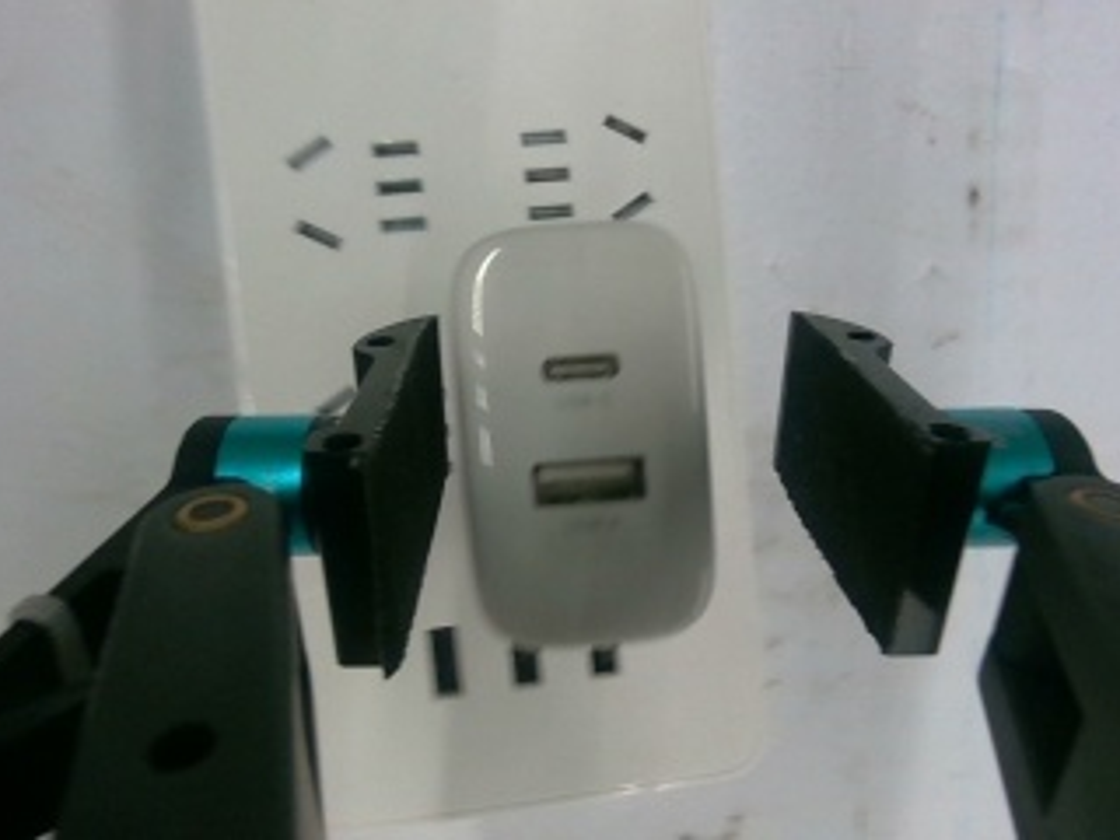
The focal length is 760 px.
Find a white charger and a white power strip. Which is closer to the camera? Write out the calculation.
White charger: pixel (575, 341), depth: about 8.9 cm
White power strip: pixel (432, 124), depth: about 12.9 cm
Comparison: 8.9 < 12.9
Closer: white charger
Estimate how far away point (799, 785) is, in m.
0.172
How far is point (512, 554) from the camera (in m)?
0.092
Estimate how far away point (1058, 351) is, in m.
0.172
